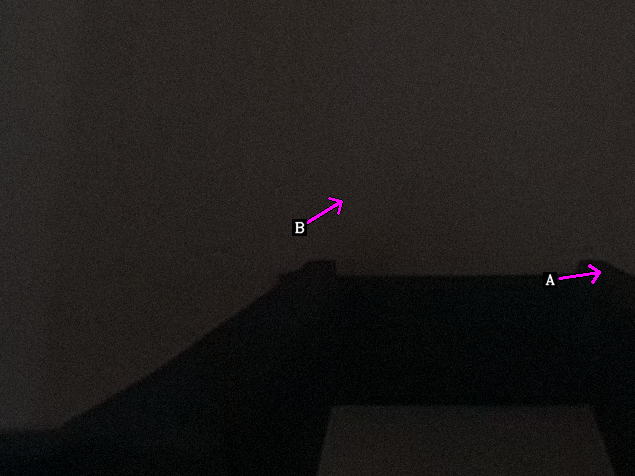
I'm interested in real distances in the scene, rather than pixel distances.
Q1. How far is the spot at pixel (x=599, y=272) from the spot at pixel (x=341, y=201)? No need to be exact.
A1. Looks like 42 millimetres.

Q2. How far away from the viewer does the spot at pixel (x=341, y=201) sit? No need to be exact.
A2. It's about 115 millimetres away.

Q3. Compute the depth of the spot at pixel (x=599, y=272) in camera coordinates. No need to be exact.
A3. 102 millimetres.

